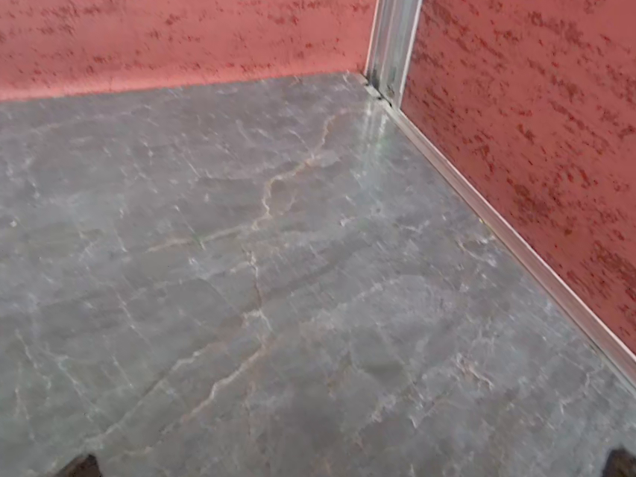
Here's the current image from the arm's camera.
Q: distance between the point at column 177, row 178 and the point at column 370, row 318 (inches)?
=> Around 6.6 inches, point to point.
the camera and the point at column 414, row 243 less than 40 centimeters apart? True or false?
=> true
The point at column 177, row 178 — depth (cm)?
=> Estimated at 35.6 centimeters.
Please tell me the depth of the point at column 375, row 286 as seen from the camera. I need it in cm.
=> It's 30.5 centimeters away.
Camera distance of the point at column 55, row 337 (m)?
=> Roughly 0.259 meters from the viewpoint.
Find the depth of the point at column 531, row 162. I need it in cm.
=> Roughly 40.0 centimeters from the viewpoint.
